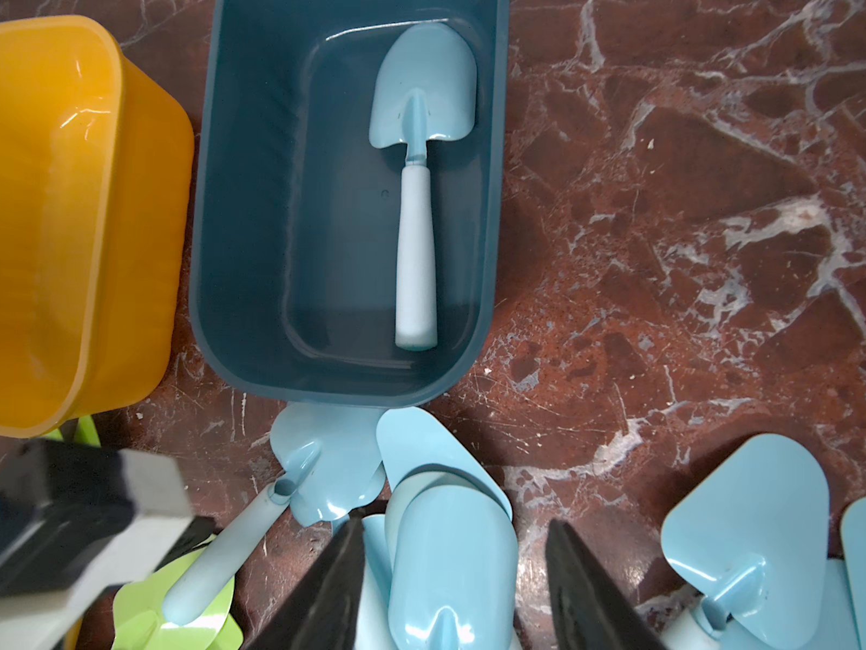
- What distance is the blue blade at pixel [451, 558] from the robot's fingertips? Use centimetres. Tell me briefly.
- The blue blade at pixel [451, 558] is located 12.8 centimeters from the end effector's fingertips.
